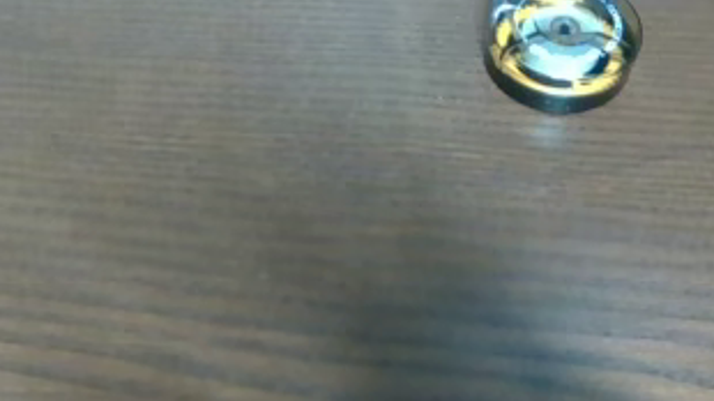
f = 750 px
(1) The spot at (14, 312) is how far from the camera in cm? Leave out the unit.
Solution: 19.9
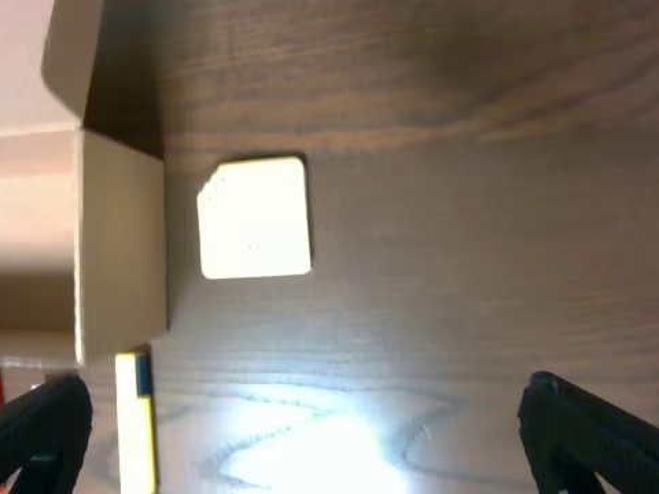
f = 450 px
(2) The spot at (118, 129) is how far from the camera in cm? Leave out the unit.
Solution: 34.0
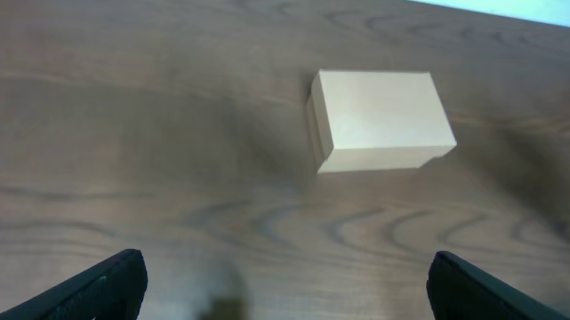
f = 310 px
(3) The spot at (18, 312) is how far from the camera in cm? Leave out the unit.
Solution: 5.8
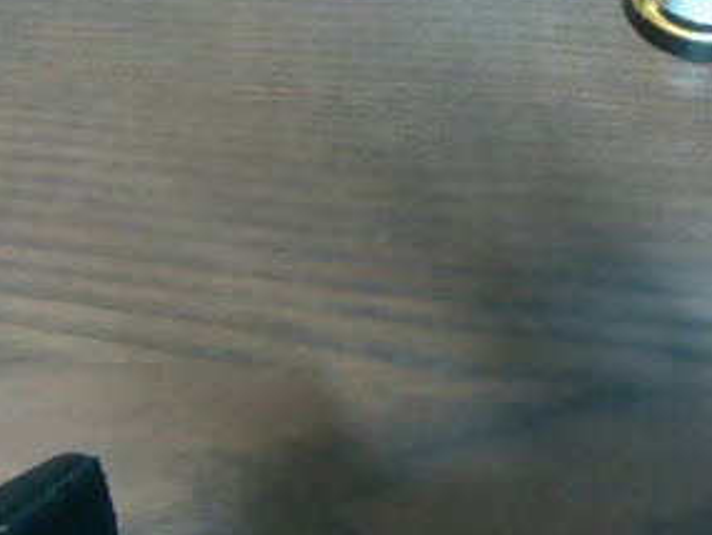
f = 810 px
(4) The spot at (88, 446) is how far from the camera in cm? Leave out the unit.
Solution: 19.5
